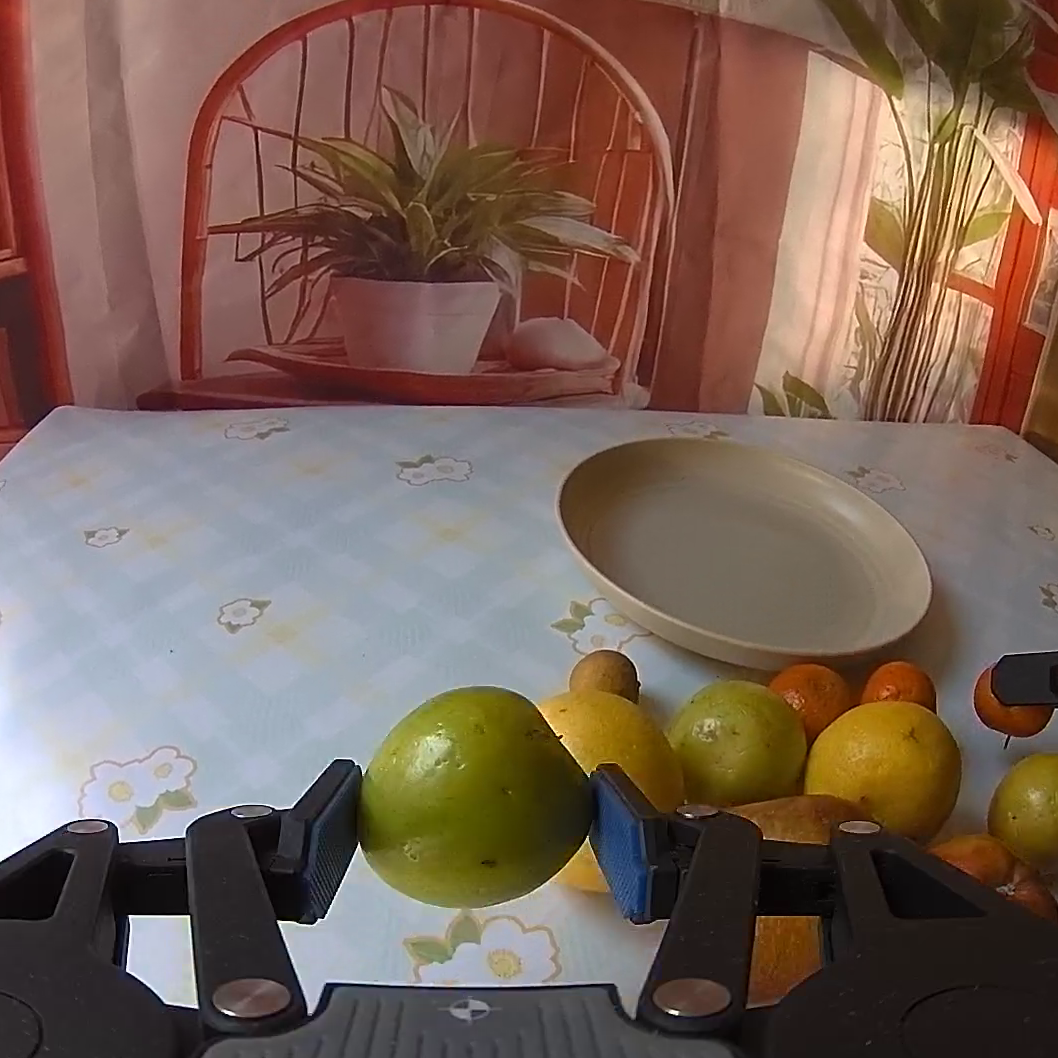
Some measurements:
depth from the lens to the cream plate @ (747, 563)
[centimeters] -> About 36.6 cm from the camera.
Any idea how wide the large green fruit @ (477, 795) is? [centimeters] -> Just about 4.3 cm.
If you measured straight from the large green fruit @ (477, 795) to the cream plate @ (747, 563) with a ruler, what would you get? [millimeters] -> The distance is about 285 mm.
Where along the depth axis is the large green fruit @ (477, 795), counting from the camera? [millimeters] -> It's about 125 mm away.
